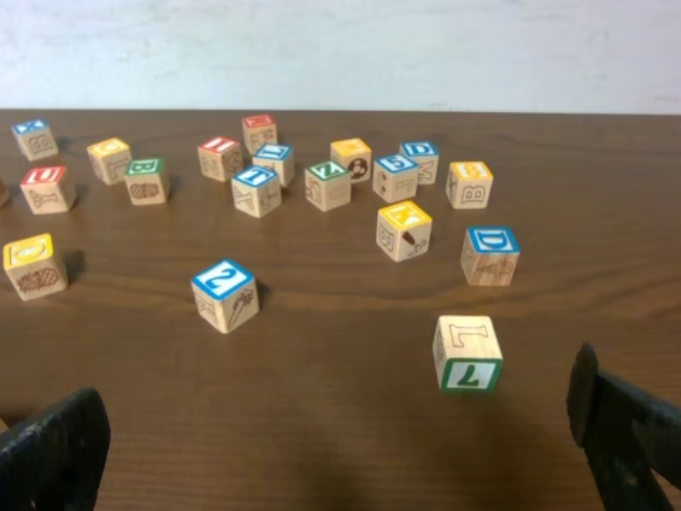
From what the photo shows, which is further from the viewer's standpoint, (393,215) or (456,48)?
(456,48)

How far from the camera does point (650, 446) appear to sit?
7.4 centimetres

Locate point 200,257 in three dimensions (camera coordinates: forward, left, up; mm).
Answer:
(351, 107, -2)

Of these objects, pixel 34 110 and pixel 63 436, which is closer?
pixel 63 436

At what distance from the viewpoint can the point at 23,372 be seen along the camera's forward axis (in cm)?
26.7

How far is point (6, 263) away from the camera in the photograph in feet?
0.976

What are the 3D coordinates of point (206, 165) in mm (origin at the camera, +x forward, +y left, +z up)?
(438, 129, 86)

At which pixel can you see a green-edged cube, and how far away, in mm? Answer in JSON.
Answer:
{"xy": [467, 356], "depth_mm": 242}

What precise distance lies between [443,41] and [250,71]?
0.230 metres

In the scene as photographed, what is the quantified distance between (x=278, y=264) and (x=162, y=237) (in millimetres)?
103

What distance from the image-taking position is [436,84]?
0.558 m

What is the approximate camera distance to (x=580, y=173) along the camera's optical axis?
0.457 m

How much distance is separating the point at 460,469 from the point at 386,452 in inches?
1.44

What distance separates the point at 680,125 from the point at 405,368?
509mm

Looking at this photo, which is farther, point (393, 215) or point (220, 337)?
point (393, 215)

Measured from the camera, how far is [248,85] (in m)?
0.564

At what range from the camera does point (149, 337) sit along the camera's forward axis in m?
0.290

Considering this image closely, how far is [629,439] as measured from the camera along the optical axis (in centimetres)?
7.9
